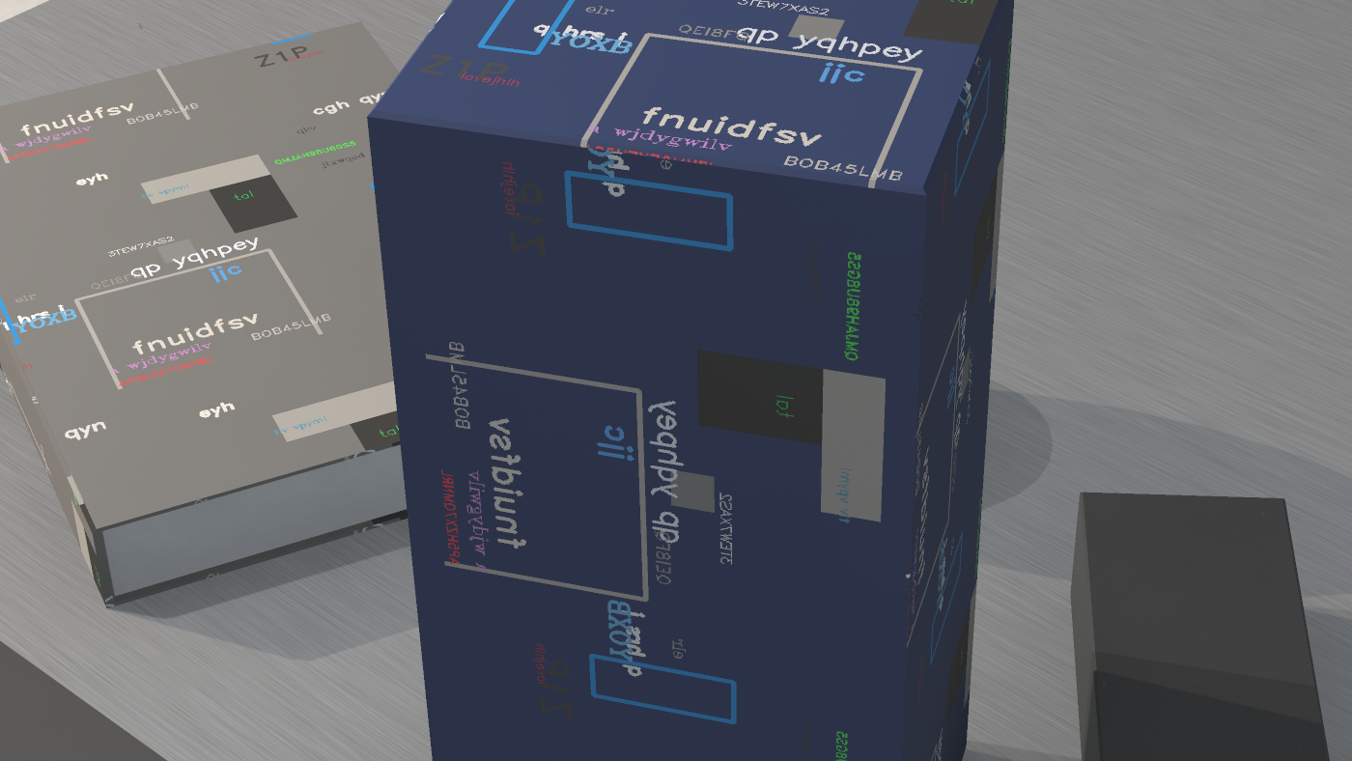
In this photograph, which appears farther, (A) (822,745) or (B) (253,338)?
(B) (253,338)

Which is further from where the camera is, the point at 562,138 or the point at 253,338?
the point at 253,338

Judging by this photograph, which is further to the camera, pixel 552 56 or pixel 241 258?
pixel 241 258

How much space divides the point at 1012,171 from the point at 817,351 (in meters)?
0.321

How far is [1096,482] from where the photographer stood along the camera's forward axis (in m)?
0.613

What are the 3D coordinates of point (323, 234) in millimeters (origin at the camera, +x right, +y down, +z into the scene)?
(-86, -36, 660)

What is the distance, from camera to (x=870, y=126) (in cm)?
40.1

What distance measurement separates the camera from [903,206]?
0.389 metres

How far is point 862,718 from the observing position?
45.2cm

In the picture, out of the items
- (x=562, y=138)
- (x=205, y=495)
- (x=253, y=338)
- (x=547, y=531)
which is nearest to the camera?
(x=562, y=138)

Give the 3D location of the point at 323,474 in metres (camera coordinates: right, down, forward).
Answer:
(-0.078, 0.021, 0.592)

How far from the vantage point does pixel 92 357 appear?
24.44 inches

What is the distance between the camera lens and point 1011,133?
0.733 m

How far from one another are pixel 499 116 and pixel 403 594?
20.3 cm

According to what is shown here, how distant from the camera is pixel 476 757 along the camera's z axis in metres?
0.485

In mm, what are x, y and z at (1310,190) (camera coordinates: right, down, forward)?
(167, -50, 708)

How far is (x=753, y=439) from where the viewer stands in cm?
42.3

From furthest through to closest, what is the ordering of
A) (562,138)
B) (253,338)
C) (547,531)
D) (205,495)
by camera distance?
(253,338) > (205,495) > (547,531) > (562,138)

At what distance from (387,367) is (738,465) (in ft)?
0.670

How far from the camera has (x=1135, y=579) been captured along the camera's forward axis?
541mm

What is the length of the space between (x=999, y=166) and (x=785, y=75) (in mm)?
59

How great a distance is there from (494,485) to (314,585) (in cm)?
15.6

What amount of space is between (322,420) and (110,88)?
0.535ft
